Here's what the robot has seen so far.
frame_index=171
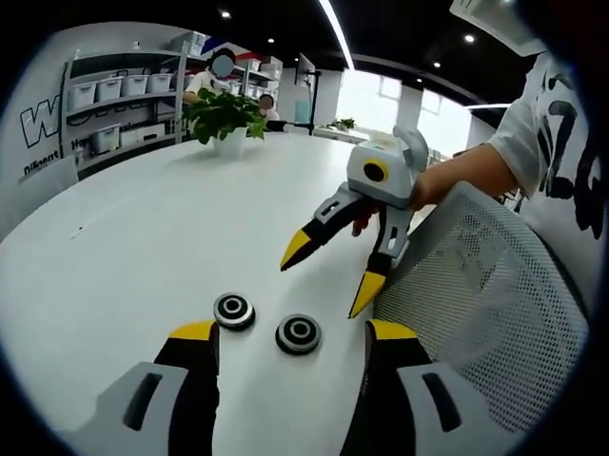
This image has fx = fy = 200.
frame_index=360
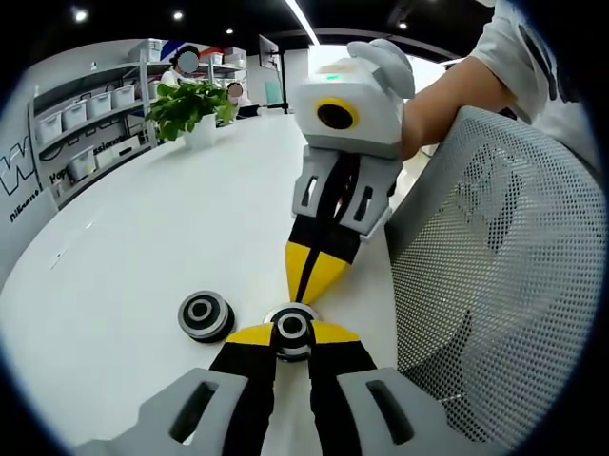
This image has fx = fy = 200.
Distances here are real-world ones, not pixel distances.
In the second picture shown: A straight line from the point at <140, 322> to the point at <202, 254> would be 104 millimeters long.
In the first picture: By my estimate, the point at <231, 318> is 176 millimeters from the camera.
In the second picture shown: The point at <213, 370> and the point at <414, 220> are 238 millimeters apart.
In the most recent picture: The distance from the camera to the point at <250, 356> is 73 millimeters.
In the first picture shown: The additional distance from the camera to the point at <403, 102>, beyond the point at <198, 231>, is 3628 millimeters.
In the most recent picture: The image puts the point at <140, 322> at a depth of 129 millimeters.
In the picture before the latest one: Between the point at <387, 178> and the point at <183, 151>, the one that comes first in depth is the point at <387, 178>.
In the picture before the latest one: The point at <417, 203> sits 229 millimeters from the camera.
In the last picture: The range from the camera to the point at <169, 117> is 535 millimeters.
